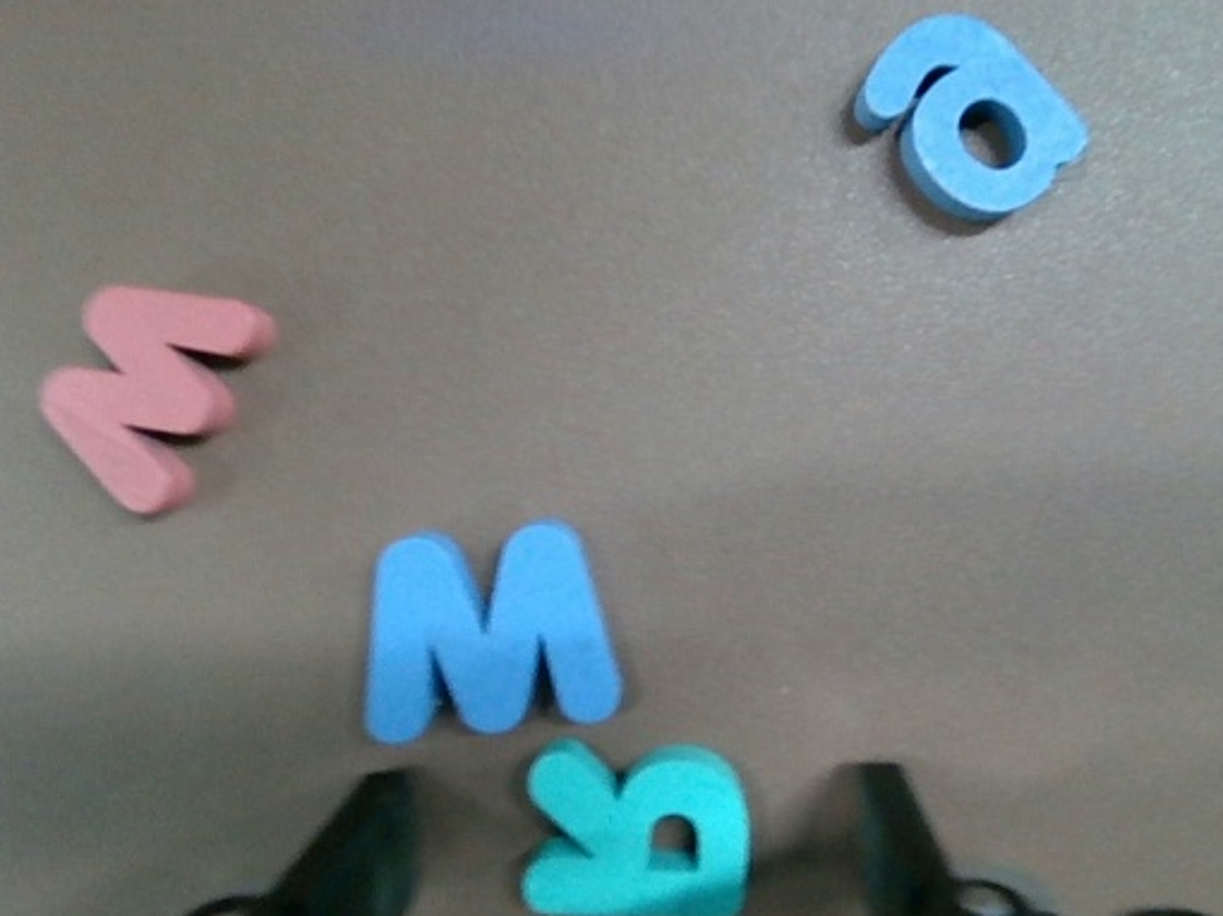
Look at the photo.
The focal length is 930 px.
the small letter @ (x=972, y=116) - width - 3 cm
